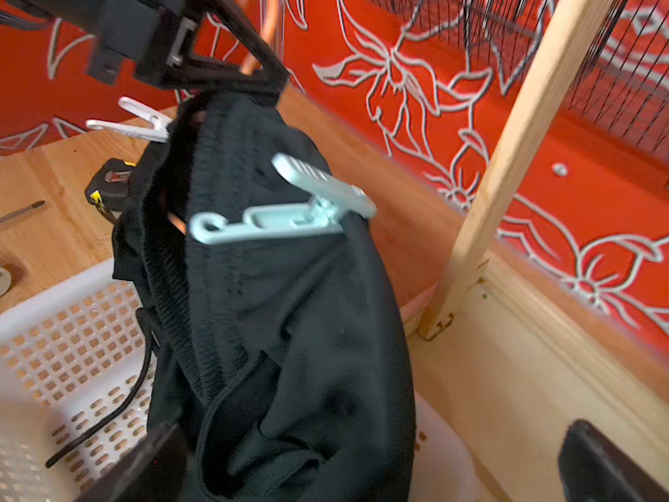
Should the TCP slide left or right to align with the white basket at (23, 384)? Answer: Left.
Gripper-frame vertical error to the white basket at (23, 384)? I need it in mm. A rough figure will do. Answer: Down: 185 millimetres.
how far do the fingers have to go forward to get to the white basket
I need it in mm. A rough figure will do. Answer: ~180 millimetres.
